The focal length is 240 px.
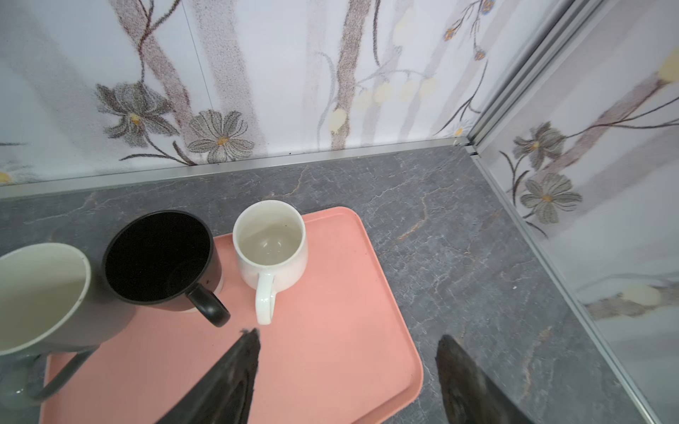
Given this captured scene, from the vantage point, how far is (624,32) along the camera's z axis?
37.3 cm

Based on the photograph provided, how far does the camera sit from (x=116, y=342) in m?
0.264

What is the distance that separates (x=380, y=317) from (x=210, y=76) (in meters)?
0.392

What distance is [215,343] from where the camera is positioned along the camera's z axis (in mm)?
282

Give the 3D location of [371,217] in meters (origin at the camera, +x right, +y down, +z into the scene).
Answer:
(0.043, 0.013, 0.420)

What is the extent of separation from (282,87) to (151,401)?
1.311 feet

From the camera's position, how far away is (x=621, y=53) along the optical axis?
0.379 meters

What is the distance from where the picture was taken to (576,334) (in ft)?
1.308

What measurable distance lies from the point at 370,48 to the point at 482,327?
44.2 centimetres

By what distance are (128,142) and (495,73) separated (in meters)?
0.679

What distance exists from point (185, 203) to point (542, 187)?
0.691 meters

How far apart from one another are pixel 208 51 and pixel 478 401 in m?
0.396

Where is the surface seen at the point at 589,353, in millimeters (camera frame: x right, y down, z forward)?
(396, 222, 387)

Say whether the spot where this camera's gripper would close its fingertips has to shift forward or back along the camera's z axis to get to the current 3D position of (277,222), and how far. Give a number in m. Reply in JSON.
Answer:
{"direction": "forward", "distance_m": 0.215}

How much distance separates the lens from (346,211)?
0.401 meters

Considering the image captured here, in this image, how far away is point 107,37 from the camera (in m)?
0.259

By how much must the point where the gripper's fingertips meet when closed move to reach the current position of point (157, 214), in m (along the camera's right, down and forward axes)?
(-0.193, -0.046, 0.146)

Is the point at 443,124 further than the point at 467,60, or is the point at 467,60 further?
the point at 443,124

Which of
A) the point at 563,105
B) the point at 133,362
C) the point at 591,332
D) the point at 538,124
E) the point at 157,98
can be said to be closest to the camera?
the point at 133,362

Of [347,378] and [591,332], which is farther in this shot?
[591,332]

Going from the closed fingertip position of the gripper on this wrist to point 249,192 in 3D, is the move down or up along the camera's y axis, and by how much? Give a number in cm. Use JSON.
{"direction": "up", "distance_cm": 7.7}

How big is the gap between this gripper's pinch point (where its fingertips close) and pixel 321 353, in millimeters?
243

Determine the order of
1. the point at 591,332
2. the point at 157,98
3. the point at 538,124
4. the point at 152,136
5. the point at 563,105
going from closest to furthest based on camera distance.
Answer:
1. the point at 157,98
2. the point at 152,136
3. the point at 591,332
4. the point at 563,105
5. the point at 538,124

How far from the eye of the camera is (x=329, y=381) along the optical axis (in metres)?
0.290

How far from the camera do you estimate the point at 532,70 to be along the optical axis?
478mm

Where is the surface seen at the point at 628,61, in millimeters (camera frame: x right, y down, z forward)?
(445, -220, 374)
